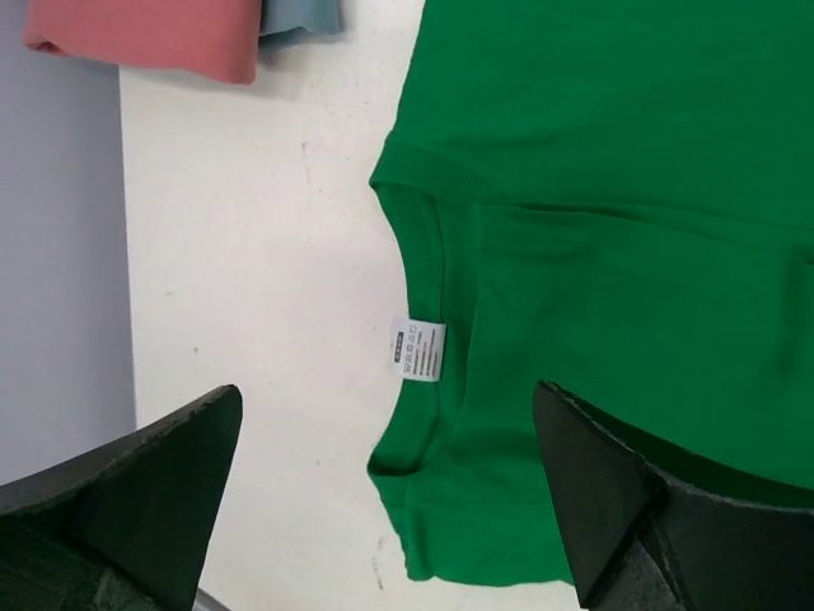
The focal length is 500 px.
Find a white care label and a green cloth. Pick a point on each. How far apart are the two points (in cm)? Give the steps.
White care label: pixel (416, 343), depth ≈ 25.3 cm
Green cloth: pixel (594, 177), depth ≈ 21.4 cm
Gap across the image ≈ 10.7 cm
Depth gap = 25.3 - 21.4 = 3.9 cm
Total distance = sqrt(gap across the image^2 + depth gap^2) = sqrt(10.7^2 + 3.9^2) = 11.4 cm
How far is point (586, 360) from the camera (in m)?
0.231
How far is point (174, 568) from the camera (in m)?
0.104
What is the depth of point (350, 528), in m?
0.333
